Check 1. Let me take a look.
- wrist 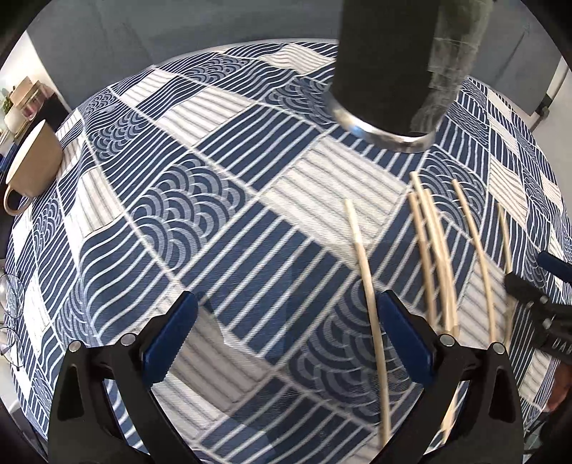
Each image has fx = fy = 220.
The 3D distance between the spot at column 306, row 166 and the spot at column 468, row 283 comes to 15cm.
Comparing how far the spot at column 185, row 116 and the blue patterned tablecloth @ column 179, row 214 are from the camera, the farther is the spot at column 185, row 116.
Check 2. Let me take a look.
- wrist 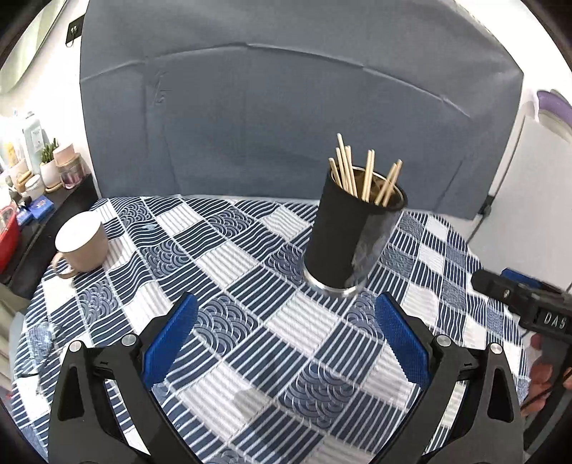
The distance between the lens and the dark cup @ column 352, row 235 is 24cm.
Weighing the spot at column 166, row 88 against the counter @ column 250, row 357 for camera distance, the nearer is the counter @ column 250, row 357.
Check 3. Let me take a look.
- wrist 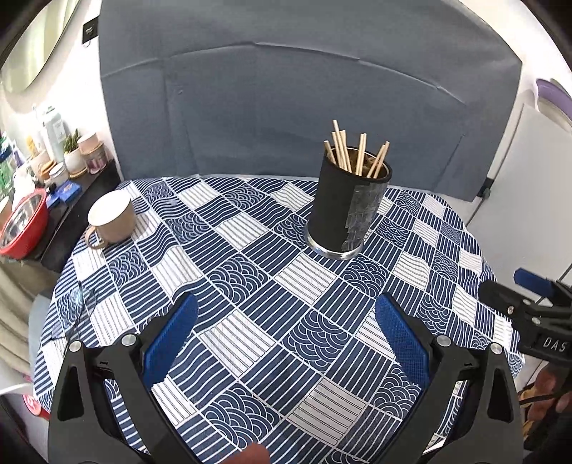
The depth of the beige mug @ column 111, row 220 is 30cm.
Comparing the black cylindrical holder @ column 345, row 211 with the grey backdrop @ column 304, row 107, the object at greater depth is the grey backdrop.
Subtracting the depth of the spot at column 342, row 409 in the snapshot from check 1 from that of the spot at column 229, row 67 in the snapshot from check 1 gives 12cm.
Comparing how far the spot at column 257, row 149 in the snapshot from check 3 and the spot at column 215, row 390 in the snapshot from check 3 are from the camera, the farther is the spot at column 257, row 149 in the snapshot from check 3.
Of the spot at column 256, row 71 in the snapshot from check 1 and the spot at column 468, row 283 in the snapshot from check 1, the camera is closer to the spot at column 468, row 283 in the snapshot from check 1.
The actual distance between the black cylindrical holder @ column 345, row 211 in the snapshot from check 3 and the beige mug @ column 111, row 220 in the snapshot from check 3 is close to 39cm.
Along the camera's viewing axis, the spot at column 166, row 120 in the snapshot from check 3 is 40cm out.
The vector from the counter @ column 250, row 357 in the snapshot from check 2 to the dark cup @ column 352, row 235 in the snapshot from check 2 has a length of 19cm.
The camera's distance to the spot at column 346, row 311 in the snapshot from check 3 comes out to 31cm.
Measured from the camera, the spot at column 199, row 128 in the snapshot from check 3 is 42cm away.
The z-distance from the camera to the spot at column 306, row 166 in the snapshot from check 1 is 15cm.
